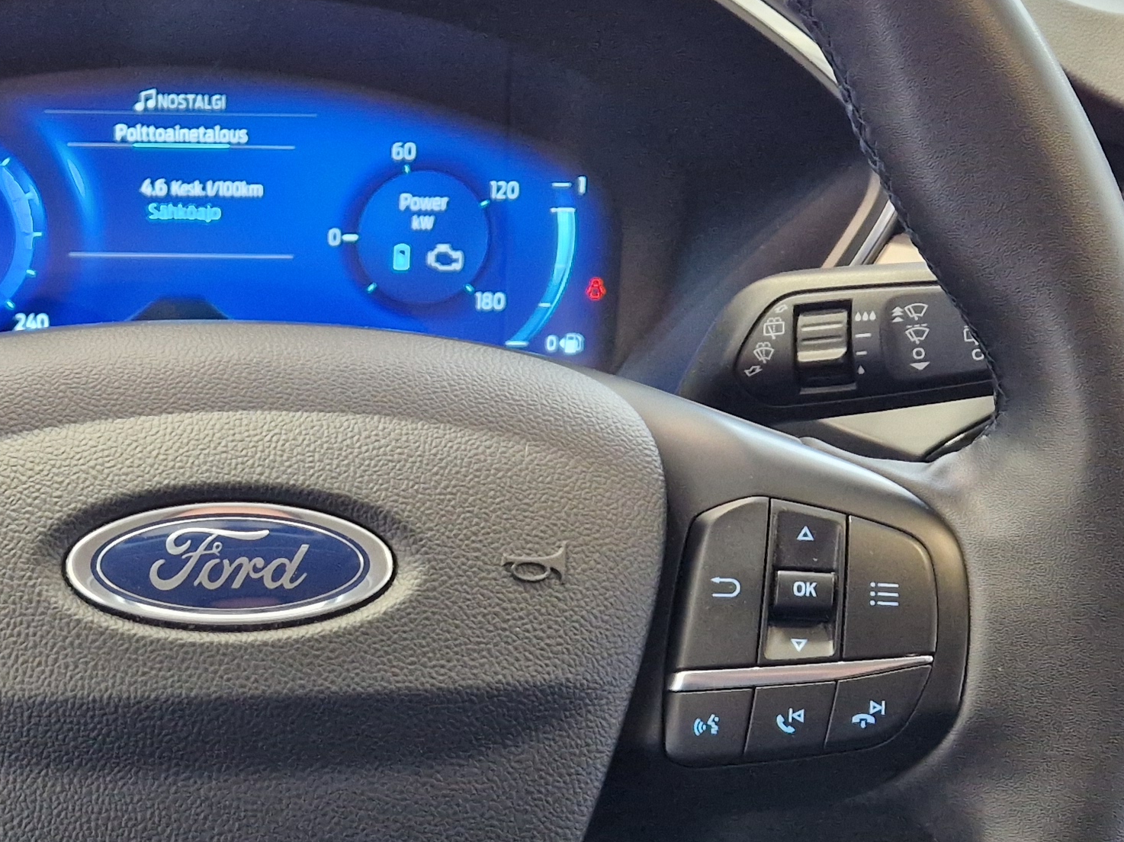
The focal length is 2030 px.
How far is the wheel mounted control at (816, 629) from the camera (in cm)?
39.0
